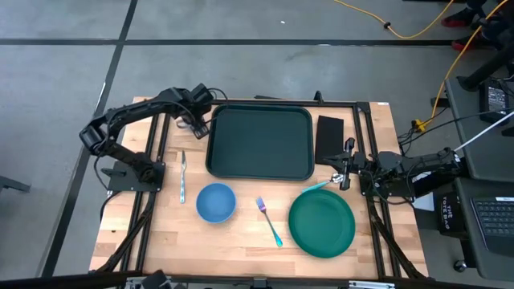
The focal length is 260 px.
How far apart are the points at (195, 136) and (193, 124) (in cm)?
4.8
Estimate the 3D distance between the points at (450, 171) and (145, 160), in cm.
108.7
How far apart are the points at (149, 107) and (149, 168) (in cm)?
28.8
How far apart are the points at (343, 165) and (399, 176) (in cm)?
18.8
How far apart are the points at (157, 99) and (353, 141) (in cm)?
65.5
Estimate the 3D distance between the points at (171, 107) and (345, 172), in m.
0.608
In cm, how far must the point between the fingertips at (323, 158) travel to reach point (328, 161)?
2.1
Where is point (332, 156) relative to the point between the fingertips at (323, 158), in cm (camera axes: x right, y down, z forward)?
3.1, -0.6, -1.0
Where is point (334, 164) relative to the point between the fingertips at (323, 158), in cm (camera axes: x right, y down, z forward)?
3.3, 1.8, -2.0
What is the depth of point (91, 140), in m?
0.670
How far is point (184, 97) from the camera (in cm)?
79.1
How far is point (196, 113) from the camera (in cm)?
91.0
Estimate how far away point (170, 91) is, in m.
0.789
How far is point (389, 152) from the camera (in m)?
0.795
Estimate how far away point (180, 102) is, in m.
0.784
